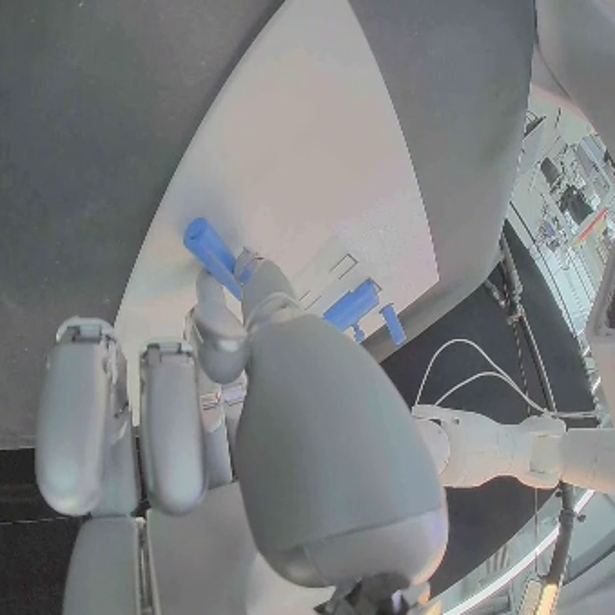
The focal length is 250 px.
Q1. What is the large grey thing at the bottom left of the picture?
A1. A robot hand

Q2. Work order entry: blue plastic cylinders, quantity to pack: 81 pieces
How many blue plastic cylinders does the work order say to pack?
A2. The work order says to pack 81 pieces.

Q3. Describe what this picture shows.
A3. A grey robot hand reaches over a white surface with blue cylindrical parts on it, with another pale robot arm and a white cable off to the right.

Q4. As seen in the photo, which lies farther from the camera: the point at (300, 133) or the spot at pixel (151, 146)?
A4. The point at (300, 133)

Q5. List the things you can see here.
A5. Robot hand, blue cylindrical parts, white surface, white cable, robot arm

